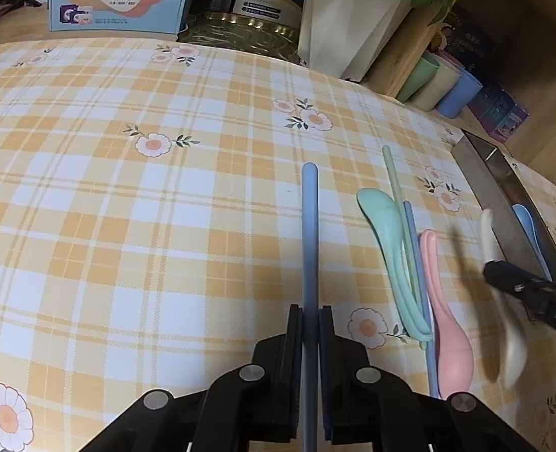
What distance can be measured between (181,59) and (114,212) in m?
0.241

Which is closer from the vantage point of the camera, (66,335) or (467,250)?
(66,335)

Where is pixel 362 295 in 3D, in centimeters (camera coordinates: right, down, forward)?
(5.9, 4.9, 21.0)

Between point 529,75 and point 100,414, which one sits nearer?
point 100,414

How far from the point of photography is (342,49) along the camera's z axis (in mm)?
406

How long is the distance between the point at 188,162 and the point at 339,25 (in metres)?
0.312

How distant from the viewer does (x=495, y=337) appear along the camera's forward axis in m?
0.220

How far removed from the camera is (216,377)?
15.2cm

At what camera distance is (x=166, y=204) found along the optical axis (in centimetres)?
20.8

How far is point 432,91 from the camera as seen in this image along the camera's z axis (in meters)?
0.488

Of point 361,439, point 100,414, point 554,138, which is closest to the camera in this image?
point 361,439

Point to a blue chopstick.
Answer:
(310, 231)

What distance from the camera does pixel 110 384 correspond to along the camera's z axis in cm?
13.2

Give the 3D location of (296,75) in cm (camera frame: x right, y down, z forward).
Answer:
(2.2, -20.3, 38.3)

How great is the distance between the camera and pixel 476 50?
23.04 inches

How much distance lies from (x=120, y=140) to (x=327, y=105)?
240 millimetres

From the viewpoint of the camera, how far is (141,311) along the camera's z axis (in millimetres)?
161

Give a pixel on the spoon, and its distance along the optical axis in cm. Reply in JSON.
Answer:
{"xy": [514, 361], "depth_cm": 16.2}

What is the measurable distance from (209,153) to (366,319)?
17.7 cm

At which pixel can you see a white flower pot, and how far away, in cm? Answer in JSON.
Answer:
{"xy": [346, 24], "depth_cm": 36.6}
